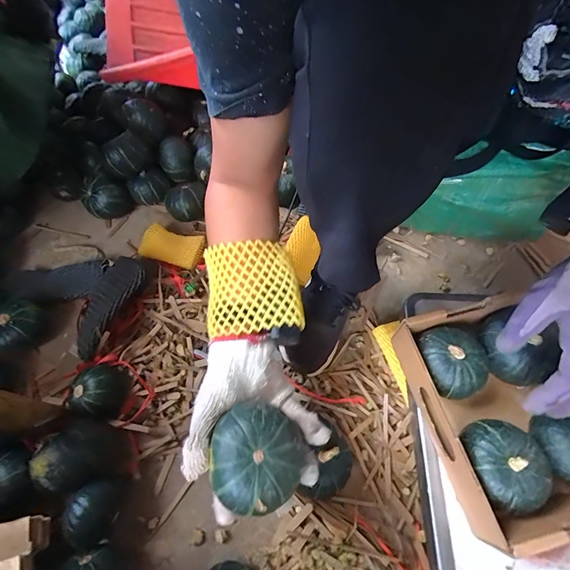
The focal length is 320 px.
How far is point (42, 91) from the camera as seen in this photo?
0.590 meters

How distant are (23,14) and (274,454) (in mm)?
777

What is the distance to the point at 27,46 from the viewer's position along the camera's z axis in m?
0.523

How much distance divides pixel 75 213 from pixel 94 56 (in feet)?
1.793

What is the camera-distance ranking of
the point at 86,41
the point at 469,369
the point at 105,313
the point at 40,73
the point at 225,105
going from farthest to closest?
the point at 86,41
the point at 40,73
the point at 105,313
the point at 469,369
the point at 225,105

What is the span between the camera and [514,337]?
29.0cm

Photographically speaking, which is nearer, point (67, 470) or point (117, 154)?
point (67, 470)

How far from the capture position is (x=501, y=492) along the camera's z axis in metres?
0.296

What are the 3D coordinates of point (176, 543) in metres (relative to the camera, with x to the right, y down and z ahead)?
(-0.136, 0.326, 0.399)

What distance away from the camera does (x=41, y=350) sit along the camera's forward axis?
1.685ft

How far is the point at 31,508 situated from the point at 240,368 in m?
0.330

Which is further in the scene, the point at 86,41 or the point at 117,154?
the point at 86,41

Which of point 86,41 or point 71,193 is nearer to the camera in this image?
point 71,193

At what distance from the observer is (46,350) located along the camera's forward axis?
1.692 ft

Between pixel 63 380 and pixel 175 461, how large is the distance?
0.219 metres

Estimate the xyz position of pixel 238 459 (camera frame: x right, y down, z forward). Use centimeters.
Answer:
(-3.9, 14.5, 26.4)

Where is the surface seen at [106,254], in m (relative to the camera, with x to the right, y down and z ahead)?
(-0.344, -0.059, 0.609)

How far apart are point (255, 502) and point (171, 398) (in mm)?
256

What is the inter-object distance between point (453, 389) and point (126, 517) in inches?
16.62

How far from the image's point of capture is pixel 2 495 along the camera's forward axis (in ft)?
1.231

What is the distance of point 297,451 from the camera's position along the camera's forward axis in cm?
28.0

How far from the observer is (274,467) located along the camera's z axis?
0.265 m

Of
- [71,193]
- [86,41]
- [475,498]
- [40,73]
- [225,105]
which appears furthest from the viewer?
[86,41]
